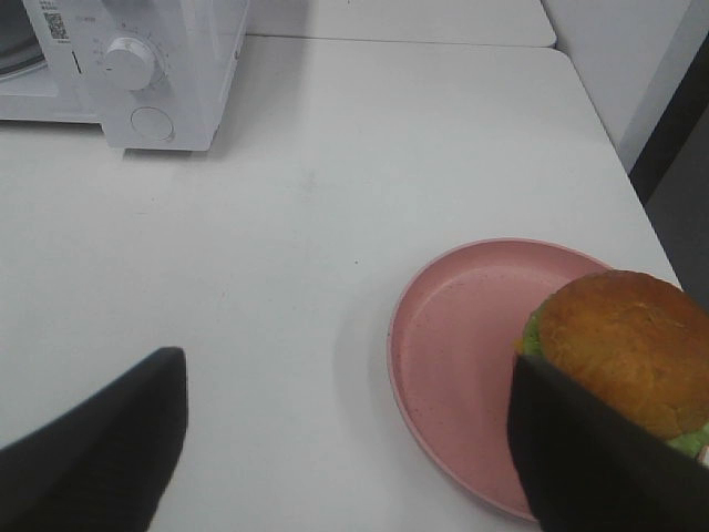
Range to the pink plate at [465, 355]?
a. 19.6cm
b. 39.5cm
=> b.
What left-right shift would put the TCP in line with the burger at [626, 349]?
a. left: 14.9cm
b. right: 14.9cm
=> b.
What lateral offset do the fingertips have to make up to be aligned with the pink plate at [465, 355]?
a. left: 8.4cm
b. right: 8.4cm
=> b.
